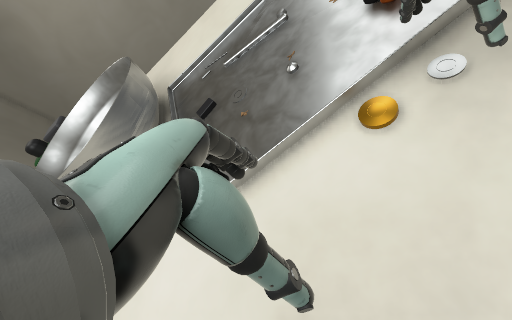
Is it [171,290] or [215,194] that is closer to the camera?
[215,194]

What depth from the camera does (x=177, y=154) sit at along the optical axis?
0.091 metres

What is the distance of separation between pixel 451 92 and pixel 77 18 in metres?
2.488

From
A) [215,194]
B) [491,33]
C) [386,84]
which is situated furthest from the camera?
[386,84]

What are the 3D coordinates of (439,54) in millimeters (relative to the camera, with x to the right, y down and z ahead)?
(279, -160, 350)

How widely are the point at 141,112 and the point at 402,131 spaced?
0.666 m

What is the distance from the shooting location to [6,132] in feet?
6.078

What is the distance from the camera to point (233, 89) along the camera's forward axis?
637 mm

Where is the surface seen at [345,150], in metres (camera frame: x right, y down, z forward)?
(0.143, -0.015, 0.367)

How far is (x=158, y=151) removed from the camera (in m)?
0.085

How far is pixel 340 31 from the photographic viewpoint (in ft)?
1.615

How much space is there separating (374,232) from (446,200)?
0.087 m

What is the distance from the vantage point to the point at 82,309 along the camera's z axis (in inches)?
1.69

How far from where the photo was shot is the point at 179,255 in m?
0.474

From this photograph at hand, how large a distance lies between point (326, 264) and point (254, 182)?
0.195 meters

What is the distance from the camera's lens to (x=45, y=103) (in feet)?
7.054

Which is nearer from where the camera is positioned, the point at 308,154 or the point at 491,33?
the point at 491,33

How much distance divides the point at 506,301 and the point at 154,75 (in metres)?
1.302

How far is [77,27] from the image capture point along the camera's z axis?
1865 mm

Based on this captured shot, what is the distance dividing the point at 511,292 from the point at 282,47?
1.915ft

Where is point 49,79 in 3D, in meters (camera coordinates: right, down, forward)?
(-1.825, -0.712, 2.036)

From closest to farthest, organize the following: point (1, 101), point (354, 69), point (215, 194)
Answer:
point (215, 194) < point (354, 69) < point (1, 101)

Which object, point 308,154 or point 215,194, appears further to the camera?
point 308,154
